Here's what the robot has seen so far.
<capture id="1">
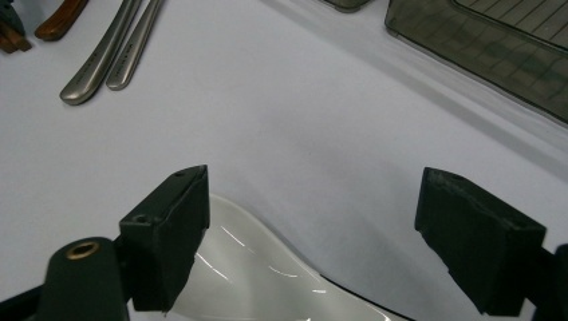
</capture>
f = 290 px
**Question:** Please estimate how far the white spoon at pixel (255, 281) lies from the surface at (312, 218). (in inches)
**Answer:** 1.4

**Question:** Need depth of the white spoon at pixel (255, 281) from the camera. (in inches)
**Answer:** 4.4

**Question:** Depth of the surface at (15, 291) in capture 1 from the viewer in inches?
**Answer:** 4.5

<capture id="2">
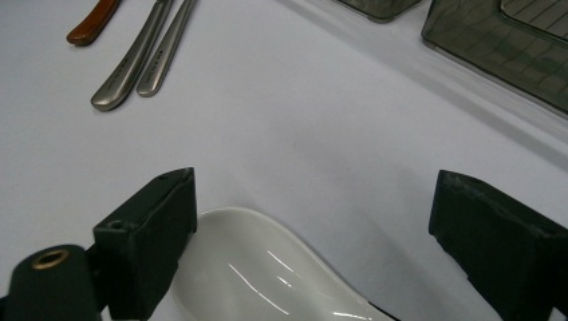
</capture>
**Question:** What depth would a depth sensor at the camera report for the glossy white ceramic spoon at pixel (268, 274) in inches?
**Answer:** 3.6

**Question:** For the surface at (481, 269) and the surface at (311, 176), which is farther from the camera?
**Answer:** surface at (311, 176)

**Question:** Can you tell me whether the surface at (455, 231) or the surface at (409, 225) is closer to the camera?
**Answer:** surface at (455, 231)

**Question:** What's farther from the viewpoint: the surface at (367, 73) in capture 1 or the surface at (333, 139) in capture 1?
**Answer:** surface at (367, 73) in capture 1

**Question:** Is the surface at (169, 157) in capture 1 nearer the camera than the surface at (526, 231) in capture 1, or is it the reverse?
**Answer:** surface at (526, 231) in capture 1

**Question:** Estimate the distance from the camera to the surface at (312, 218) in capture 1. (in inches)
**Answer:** 4.9

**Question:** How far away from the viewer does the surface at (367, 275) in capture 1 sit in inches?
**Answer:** 4.3

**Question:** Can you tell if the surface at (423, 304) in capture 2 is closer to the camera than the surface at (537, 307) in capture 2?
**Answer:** No.

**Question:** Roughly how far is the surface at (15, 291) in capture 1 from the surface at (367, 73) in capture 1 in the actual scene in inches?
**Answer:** 7.7

